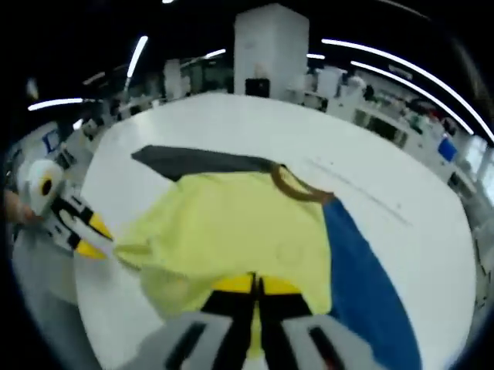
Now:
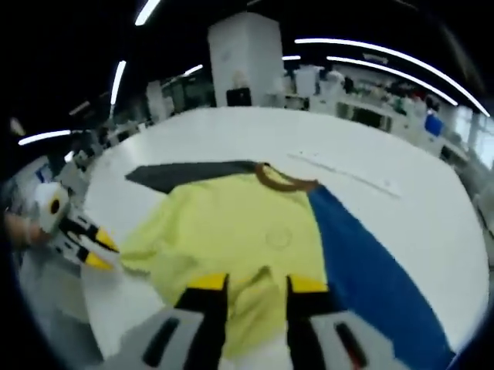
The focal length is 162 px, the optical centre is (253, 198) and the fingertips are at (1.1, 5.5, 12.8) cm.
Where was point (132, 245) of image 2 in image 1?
[128, 235]
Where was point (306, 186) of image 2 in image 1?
[322, 198]
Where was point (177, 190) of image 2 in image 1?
[185, 179]
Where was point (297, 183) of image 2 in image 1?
[315, 192]
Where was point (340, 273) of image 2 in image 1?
[343, 296]
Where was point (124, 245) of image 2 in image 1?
[120, 233]
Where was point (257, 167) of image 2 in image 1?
[274, 168]
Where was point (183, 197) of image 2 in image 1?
[191, 189]
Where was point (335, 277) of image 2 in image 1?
[338, 300]
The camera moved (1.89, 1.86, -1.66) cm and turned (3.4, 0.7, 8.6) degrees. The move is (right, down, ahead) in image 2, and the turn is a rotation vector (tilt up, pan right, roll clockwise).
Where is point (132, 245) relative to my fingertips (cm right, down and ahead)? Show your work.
In image 1: (128, 235)
Lens distortion: too large to triangulate
Estimated depth ≈ 20.6 cm
Right of the camera ≈ -20.2 cm
Down from the camera ≈ 7.8 cm
From the fingertips = (right, down, depth) − fingertips = (-20.2, 7.8, 20.6) − (1.1, 5.5, 12.8) = (-21.3, 2.3, 7.8) cm
Would closing now pinch that exact spot? no
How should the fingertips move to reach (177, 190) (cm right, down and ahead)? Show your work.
In image 1: (185, 179)
Lens distortion: small
Corrected for the turn = (185, 179) rotated by (-3.4, -0.7, -8.6) degrees = (182, 199)
Parallax in y = 199 − 190 = 9 px, too small to triangulate
Estimated depth ≈ 30.7 cm
Right of the camera ≈ -15.8 cm
Down from the camera ≈ -1.8 cm
From the fingertips = (right, down, depth) − fingertips = (-15.8, -1.8, 30.7) − (1.1, 5.5, 12.8) = (-16.9, -7.3, 17.9) cm
Would closing now pinch that exact spot? no
